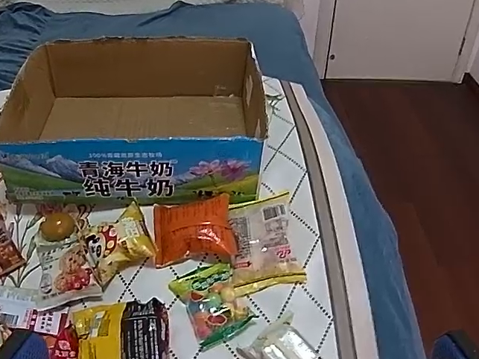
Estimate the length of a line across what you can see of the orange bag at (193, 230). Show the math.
True size: about 9.1 cm
Opposite edges: (154, 235), (230, 226)
Size in the image = sqrt((230 - 154)^2 + (235 - 226)^2) = 77 px
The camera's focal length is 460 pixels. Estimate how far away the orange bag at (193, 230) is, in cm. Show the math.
Depth = focal length * true size / size in the image = 460 * 9.1 / 77 = 54.4 cm
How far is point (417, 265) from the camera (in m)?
1.449
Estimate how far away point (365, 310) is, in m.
0.501
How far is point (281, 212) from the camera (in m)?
0.544
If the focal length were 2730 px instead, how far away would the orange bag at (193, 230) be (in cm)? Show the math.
Depth = focal length * true size / size in the image = 2730 * 9.1 / 77 = 322.6 cm
